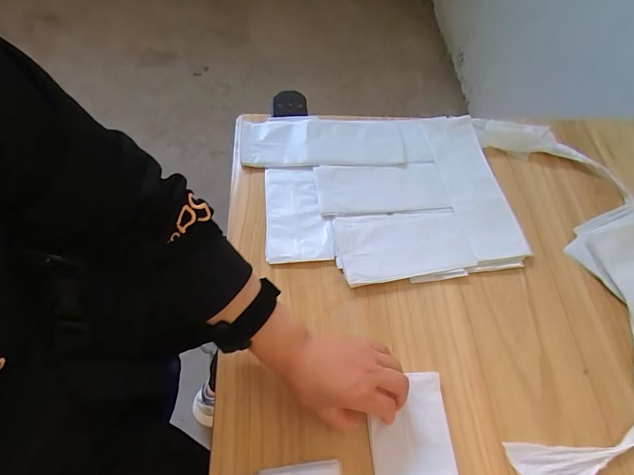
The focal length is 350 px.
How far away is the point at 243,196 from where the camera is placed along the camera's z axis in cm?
51.1

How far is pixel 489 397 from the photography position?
0.397m

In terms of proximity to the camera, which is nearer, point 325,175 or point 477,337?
point 477,337

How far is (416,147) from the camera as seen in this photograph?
55.9cm

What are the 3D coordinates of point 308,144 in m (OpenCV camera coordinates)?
(-0.013, -0.146, 0.547)

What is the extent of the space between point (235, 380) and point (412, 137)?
44.4 centimetres

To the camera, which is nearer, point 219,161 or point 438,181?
point 438,181

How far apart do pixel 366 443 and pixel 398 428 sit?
3.6cm

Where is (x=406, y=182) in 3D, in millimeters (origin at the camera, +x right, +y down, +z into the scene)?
(135, -83, 528)

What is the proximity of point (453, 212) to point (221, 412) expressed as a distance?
39.8 cm

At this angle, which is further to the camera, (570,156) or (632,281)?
(570,156)

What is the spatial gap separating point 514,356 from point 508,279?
0.327 feet

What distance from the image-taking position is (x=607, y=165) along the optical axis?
0.570m

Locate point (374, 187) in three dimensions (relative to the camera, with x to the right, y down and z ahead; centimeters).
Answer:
(8.5, -7.4, 51.5)

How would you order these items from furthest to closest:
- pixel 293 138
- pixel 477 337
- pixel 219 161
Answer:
pixel 219 161, pixel 293 138, pixel 477 337

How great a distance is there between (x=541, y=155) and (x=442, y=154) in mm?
174

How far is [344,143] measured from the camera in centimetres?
55.5

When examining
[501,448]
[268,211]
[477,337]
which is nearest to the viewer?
[501,448]

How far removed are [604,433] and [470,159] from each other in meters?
0.386

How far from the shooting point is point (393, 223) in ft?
1.614

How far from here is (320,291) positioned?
0.442 meters

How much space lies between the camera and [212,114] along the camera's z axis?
1.428 metres

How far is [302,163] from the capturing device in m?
0.528
